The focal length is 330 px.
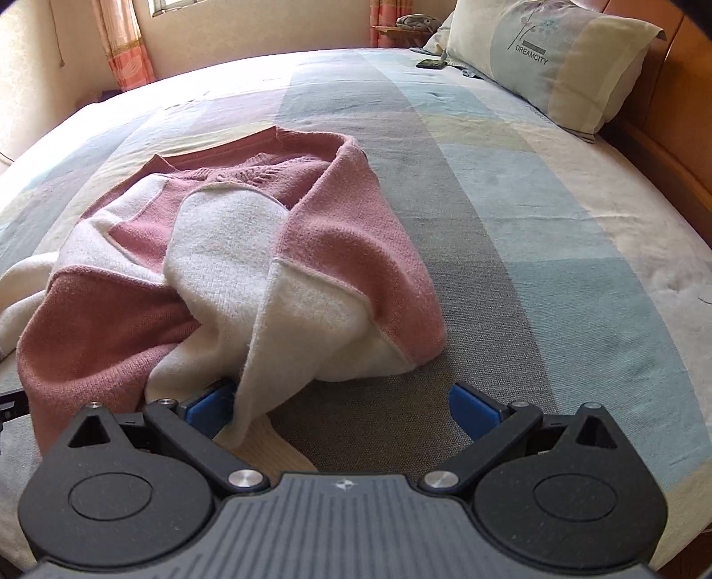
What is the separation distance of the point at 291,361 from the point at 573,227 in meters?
0.34

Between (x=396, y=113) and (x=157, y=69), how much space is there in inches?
92.98

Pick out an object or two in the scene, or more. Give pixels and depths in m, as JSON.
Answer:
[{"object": "pillow", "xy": [548, 58], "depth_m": 0.440}]

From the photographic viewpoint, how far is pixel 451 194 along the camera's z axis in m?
0.33

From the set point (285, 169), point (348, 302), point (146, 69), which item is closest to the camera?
point (348, 302)

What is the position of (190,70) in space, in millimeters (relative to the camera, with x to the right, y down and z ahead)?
(-1113, -1698, 1744)

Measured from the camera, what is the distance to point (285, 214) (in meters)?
0.20

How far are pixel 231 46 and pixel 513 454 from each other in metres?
2.57

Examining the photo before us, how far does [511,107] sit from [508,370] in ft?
2.06

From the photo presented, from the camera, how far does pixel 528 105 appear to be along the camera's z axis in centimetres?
57.3

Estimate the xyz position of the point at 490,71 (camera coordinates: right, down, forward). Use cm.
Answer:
(38.1, -61.5, 64.8)

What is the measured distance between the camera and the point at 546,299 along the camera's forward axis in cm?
23.8

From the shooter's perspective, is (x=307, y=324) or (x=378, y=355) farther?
(x=378, y=355)

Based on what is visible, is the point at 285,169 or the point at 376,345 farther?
the point at 285,169

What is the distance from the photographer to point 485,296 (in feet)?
0.80

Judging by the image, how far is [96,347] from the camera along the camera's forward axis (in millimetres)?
140

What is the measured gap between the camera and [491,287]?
0.25 meters

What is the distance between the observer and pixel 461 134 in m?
0.43
